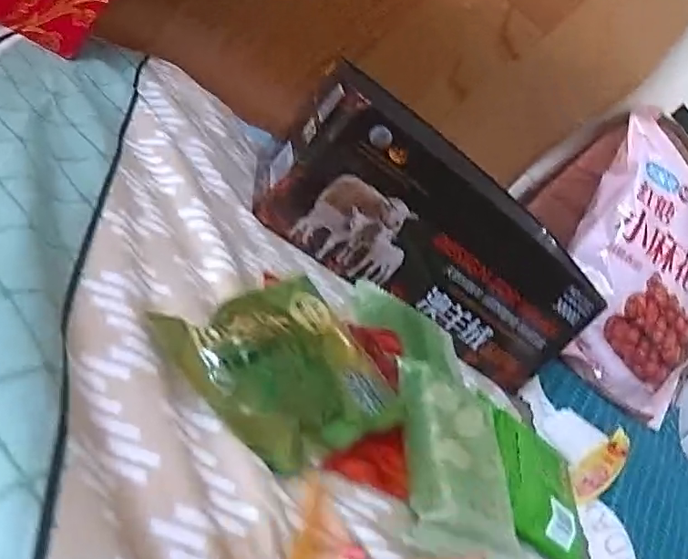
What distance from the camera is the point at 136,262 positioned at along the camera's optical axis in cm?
23.5

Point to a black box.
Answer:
[426, 255]

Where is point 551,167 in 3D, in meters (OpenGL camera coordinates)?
(0.179, 0.103, -0.572)

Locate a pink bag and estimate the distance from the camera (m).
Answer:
(653, 274), 0.520 m

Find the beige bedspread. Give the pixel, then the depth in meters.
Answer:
(151, 456), 0.173 meters

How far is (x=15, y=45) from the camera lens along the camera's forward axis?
30.2cm

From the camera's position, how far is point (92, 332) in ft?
0.643

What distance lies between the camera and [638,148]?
52.4cm

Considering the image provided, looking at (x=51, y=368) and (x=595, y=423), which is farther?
(x=595, y=423)

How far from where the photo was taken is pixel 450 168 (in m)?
0.333

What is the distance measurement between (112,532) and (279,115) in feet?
1.326

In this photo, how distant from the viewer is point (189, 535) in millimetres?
161

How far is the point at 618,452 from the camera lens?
1.126ft

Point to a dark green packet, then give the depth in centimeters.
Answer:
(279,383), 21.7 centimeters

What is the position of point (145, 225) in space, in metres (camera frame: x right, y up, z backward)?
(-0.077, 0.023, -0.258)

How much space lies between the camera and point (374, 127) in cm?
32.1

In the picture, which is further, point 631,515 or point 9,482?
point 631,515

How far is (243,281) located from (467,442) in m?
0.107

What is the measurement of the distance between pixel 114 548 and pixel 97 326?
84 millimetres

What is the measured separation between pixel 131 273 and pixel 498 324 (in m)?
0.225

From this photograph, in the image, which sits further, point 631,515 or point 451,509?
point 631,515
